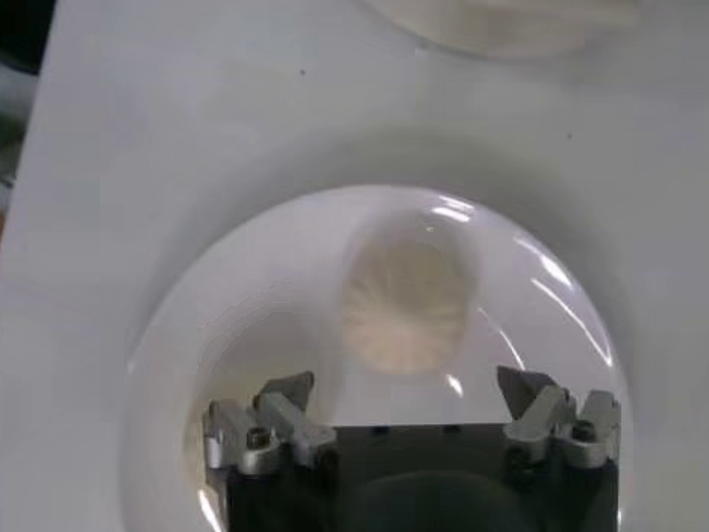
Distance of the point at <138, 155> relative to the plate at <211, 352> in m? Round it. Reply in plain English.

~0.14 metres

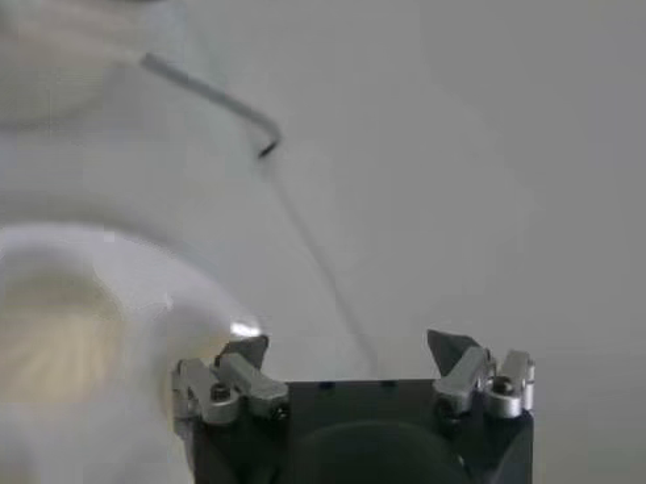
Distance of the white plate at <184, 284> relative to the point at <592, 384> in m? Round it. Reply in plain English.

~0.41 metres

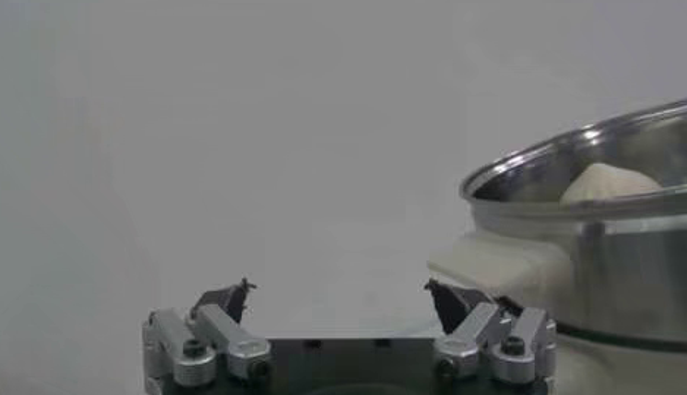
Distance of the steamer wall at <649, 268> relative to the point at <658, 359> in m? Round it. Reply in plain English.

~0.04 metres

